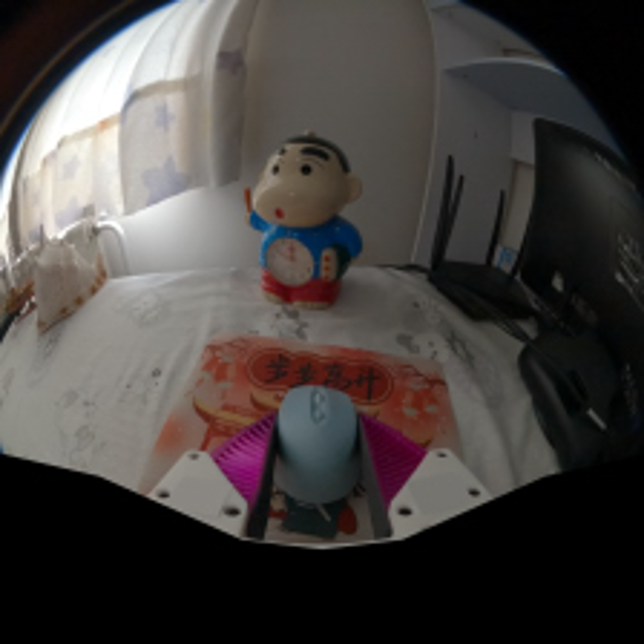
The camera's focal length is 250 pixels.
Q1. I'd like the distance from the camera to the spot at <196, 286>. Report lengths in inches. No need to be exact.
A1. 14in.

Q2. I'd like the distance from the camera to the spot at <297, 122>. Report lengths in inches. No need to be exact.
A2. 17in.

Q3. I'd like the distance from the camera to the spot at <415, 185>. Report lengths in inches. No need to be exact.
A3. 21in.

Q4. I'd like the distance from the camera to the spot at <165, 288>. Report lengths in inches. No need to be exact.
A4. 14in.

Q5. I'd like the distance from the camera to the spot at <481, 271>. Report lengths in inches. No need to be exact.
A5. 16in.

Q6. I'd like the distance from the camera to the spot at <323, 142>. Report lengths in inches. No need to be exact.
A6. 9in.

Q7. How far from the spot at <297, 122> is the spot at <196, 286>? Report lengths in inches. No need to be exact.
A7. 17in.

